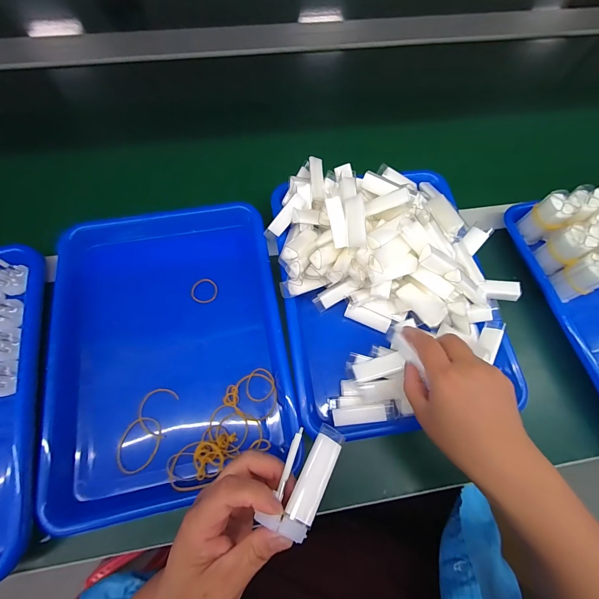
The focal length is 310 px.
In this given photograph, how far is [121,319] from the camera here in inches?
14.80

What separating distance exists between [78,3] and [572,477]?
8.674 ft

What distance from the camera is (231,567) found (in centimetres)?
19.8

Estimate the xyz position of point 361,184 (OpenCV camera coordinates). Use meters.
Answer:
(0.074, -0.137, 0.364)

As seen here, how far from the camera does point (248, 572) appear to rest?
0.197 meters

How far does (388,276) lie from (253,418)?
8.52 inches

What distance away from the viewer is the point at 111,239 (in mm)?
388

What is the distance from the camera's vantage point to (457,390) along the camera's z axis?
9.37 inches

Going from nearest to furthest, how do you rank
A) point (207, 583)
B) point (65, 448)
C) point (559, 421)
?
1. point (207, 583)
2. point (65, 448)
3. point (559, 421)

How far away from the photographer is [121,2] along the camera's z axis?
3.759 ft

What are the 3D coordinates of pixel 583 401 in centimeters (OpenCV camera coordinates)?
(33.8, 12.1, 36.3)

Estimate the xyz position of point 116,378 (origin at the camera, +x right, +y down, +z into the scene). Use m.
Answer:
(-0.215, 0.093, 0.358)

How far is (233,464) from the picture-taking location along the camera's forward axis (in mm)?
225

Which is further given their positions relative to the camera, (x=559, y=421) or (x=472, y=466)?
(x=559, y=421)

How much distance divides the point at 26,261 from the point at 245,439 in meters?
0.335

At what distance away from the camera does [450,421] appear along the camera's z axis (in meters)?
0.236

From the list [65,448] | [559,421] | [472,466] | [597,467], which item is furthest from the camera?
[597,467]

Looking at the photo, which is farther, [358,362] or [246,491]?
[358,362]

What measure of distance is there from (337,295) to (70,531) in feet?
1.121

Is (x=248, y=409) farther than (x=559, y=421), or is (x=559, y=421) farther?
(x=559, y=421)

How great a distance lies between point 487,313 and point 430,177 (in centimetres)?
20.3

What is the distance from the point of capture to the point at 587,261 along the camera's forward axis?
342 mm

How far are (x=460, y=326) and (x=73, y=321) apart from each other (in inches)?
17.18
